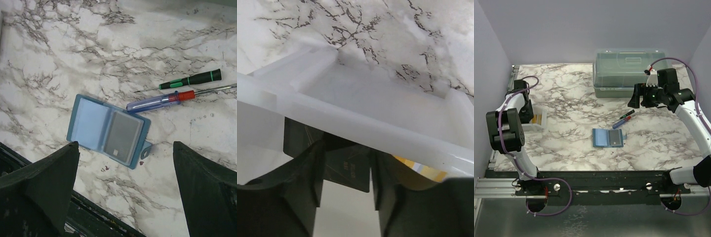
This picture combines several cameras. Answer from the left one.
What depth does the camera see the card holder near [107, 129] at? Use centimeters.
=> 38.0 cm
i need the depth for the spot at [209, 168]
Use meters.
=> 0.087 m
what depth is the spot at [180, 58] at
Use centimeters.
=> 31.5 cm
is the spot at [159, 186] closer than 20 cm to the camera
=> No
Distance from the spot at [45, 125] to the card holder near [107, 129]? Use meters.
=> 0.176 m
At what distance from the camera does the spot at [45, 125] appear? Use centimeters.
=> 46.9 cm
